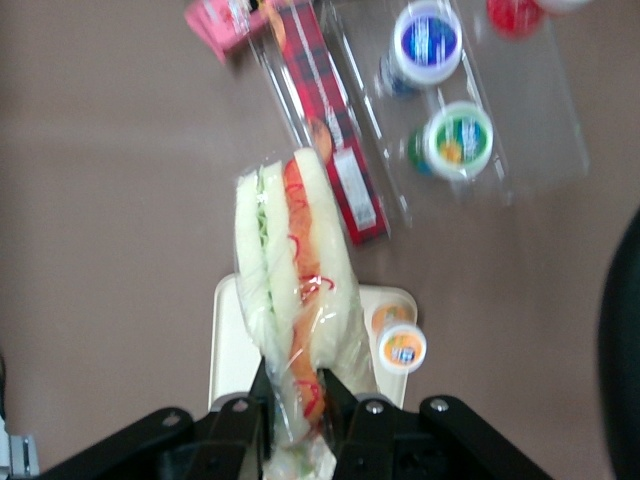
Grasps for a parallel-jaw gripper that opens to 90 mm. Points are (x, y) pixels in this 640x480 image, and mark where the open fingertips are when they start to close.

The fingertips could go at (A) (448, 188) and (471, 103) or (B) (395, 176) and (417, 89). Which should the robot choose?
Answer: A

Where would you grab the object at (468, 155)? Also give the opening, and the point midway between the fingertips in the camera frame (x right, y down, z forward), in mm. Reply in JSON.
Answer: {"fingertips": [[439, 98], [456, 189]], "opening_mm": 81, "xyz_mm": [110, -85, 340]}

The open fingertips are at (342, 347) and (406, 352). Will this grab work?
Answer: No

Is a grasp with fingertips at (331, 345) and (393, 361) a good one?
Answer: No

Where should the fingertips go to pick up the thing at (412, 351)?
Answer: [[366, 327], [427, 347]]

